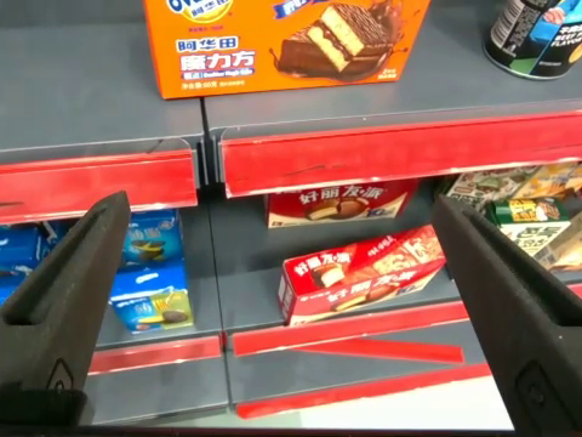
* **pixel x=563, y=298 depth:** 3.4in
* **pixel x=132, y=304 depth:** 19.7in
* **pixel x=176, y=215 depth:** 22.0in
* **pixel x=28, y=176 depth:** 9.9in
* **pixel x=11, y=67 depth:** 11.1in
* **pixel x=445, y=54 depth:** 13.5in
